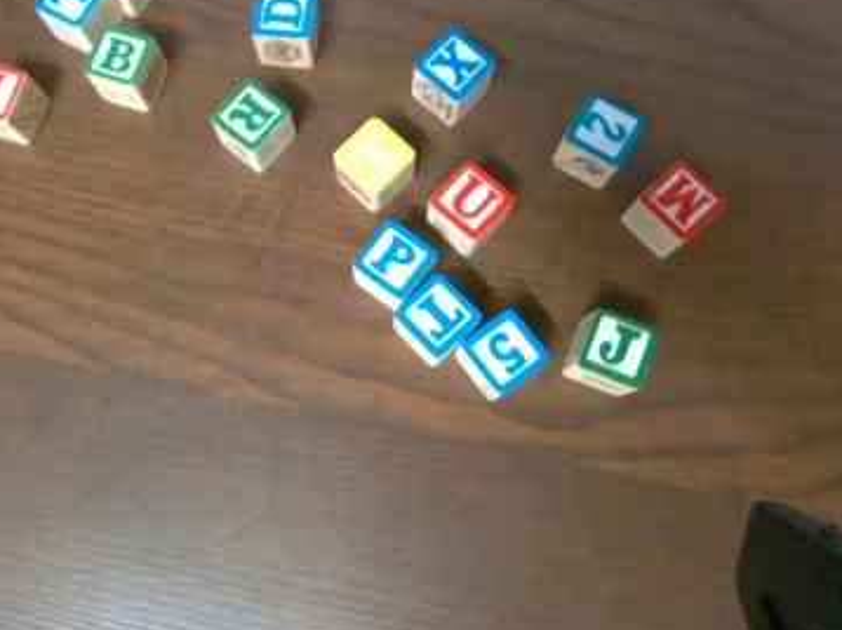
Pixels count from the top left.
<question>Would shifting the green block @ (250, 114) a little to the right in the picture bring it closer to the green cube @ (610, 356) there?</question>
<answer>yes</answer>
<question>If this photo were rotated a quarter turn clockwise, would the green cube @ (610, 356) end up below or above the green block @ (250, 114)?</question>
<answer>below</answer>
